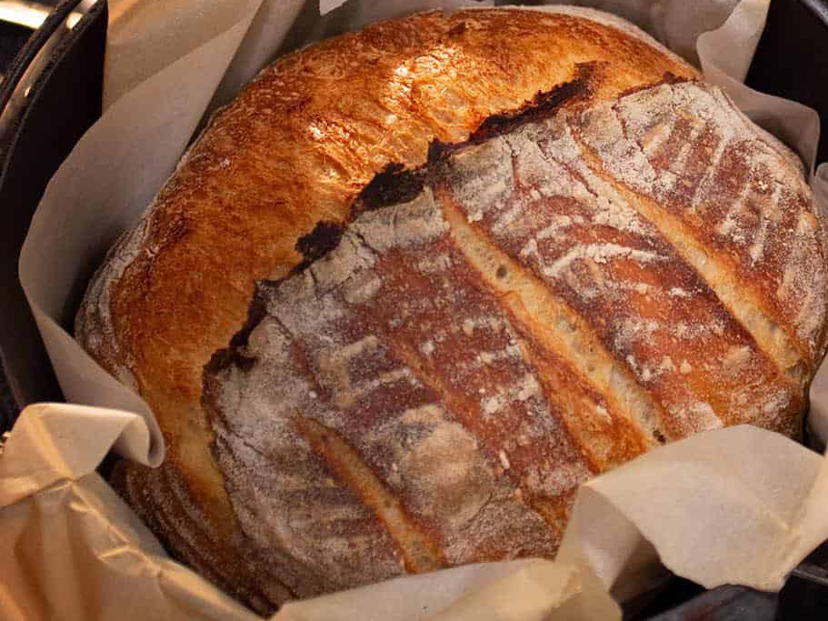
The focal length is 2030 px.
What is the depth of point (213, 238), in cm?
59.8
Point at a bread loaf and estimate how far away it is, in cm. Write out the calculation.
Pixel: (453, 297)
Edge pixels: (120, 466), (802, 172)
Size in pixels = √((802 − 120)² + (466 − 172)²) = 743 px
Real size ≈ 21.5 cm
Distance from the camera = focal length × real size ÷ size in pixels = 2030 × 21.5 ÷ 743 = 58.7 cm
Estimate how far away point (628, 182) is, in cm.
60.5
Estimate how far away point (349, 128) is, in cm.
61.2
